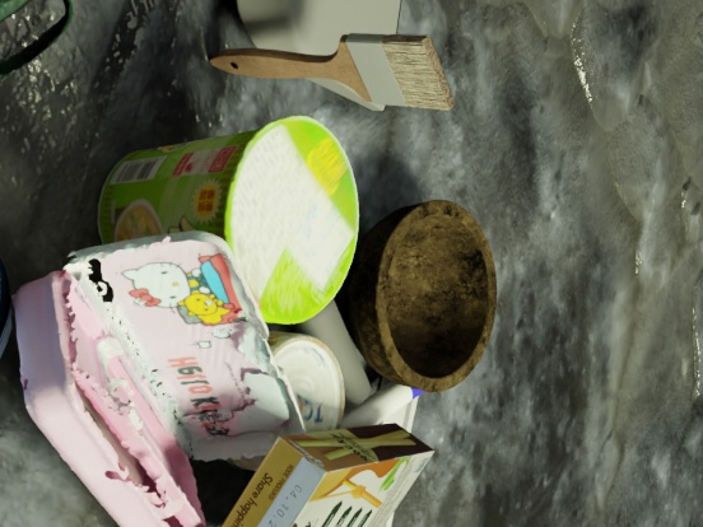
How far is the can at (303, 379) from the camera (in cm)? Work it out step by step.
Edges: (296, 333), (254, 470)
True span ≈ 8.6 cm
Span in pixels = √((296 − 254)² + (470 − 333)²) = 143 px
Focal length ≈ 1170 px
Distance = focal length × true span ÷ span in pixels = 1170 × 8.6 ÷ 143 = 70.4 cm
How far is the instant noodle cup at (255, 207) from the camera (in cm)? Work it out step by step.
Edges: (96, 222), (359, 222)
True span ≈ 13.3 cm
Span in pixels = 359 − 96 = 263 px
Distance = focal length × true span ÷ span in pixels = 1170 × 13.3 ÷ 263 = 59.2 cm
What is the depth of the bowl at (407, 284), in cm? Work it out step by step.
Edges: (423, 202), (423, 391)
True span ≈ 12.3 cm
Span in pixels = 391 − 202 = 189 px
Distance = focal length × true span ÷ span in pixels = 1170 × 12.3 ÷ 189 = 76.1 cm
